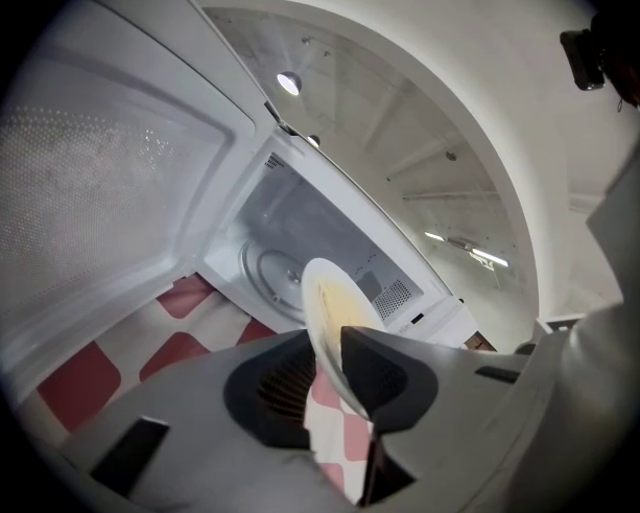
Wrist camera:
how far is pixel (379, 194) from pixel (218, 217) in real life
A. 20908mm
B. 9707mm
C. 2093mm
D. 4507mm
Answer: D.
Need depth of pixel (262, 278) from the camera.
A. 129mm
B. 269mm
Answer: B.
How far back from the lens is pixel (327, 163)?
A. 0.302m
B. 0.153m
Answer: B.
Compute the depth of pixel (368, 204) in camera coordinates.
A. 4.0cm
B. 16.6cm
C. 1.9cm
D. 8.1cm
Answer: B.
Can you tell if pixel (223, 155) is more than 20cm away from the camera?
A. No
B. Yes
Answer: A.
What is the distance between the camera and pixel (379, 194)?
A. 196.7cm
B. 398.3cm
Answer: B.
